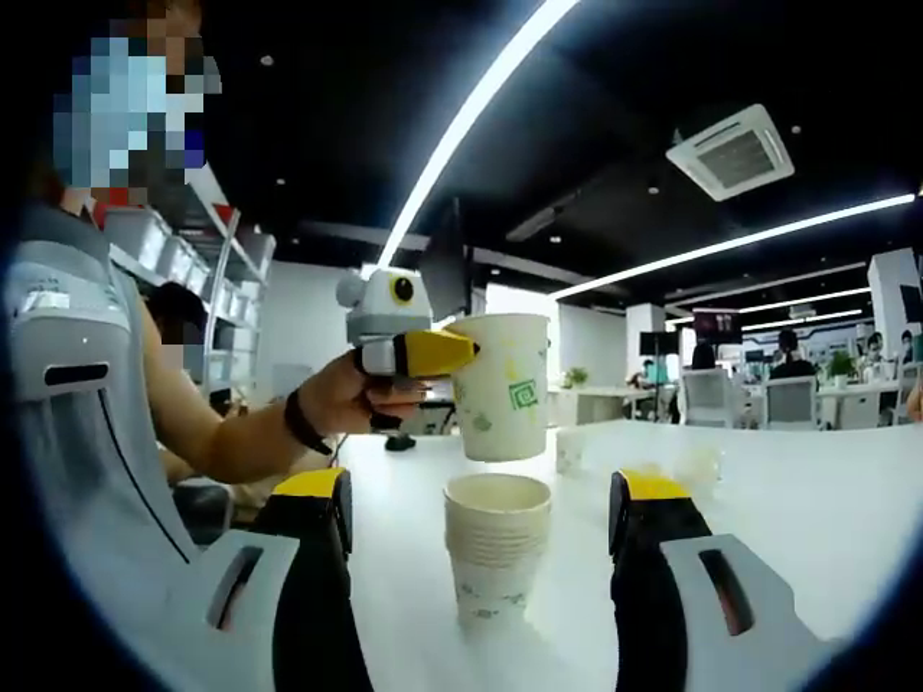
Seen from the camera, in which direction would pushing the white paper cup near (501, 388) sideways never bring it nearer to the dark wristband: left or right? Right
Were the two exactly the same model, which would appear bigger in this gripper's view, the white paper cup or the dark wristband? The white paper cup
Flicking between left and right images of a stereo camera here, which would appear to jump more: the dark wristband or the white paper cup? The white paper cup
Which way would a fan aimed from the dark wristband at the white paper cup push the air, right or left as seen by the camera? Right
